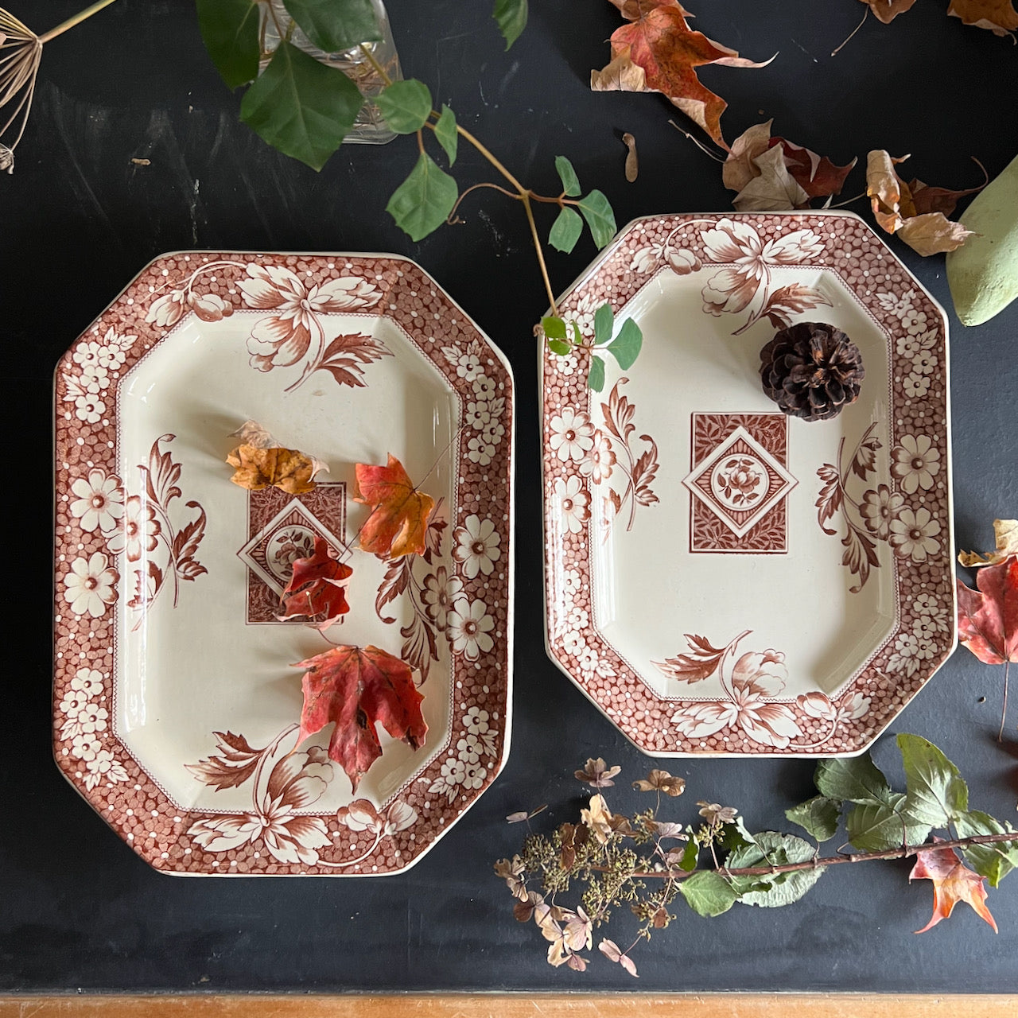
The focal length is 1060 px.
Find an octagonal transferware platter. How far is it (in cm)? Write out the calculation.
Pixel: (232, 557)
Edge pixels: (258, 872), (293, 257)
Span in the image = √((293 − 258)² + (872 − 257)²) = 616 px
True span ≈ 37.3 cm
Distance from the camera = focal length × true span ÷ span in the image = 1060 × 37.3 ÷ 616 = 64.2 cm
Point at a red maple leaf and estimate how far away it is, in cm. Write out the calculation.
Pixel: (360, 705)
Edge pixels: (316, 654), (411, 748)
Span in the image = √((411 − 316)² + (748 − 654)²) = 134 px
True span ≈ 8.0 cm
Distance from the camera = focal length × true span ÷ span in the image = 1060 × 8.0 ÷ 134 = 63.3 cm
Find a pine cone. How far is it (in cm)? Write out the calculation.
Pixel: (811, 371)
Edge pixels: (760, 355), (859, 385)
Span in the image = √((859 − 760)² + (385 − 355)²) = 103 px
True span ≈ 6.1 cm
Distance from the camera = focal length × true span ÷ span in the image = 1060 × 6.1 ÷ 103 = 62.8 cm
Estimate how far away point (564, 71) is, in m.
0.660
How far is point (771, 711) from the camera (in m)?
0.642
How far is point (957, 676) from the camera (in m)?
0.676
